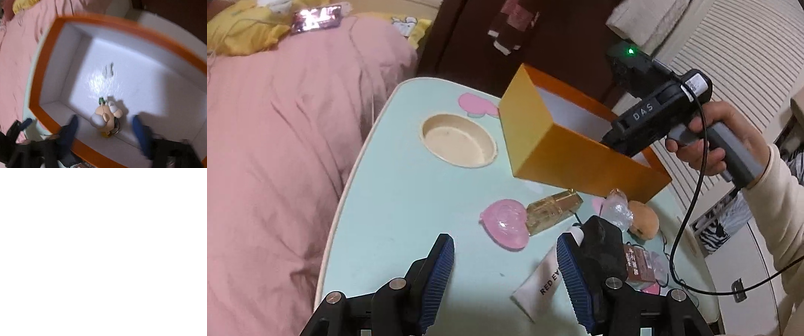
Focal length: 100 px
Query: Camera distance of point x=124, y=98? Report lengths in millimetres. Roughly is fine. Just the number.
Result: 133
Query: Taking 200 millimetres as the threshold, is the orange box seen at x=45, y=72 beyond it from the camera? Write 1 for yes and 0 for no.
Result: 0
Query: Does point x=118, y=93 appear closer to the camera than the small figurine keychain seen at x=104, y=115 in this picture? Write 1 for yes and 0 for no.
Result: 0
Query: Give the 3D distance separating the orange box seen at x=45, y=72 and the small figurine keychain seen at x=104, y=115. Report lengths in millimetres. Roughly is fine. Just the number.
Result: 92
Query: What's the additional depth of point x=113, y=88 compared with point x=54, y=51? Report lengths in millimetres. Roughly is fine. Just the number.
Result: 24
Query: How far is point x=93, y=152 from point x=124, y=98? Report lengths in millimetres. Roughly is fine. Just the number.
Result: 78
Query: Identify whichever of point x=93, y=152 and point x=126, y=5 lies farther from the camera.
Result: point x=126, y=5
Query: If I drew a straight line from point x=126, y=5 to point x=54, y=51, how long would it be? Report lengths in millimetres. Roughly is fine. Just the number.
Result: 723
